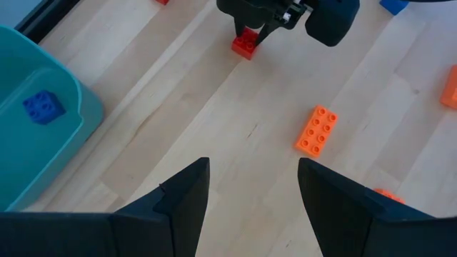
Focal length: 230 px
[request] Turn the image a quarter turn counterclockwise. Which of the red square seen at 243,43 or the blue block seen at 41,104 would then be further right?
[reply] the blue block
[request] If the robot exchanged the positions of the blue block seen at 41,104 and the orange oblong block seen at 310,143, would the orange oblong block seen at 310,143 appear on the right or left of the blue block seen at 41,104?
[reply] left
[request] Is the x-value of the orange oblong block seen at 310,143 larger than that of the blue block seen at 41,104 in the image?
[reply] yes
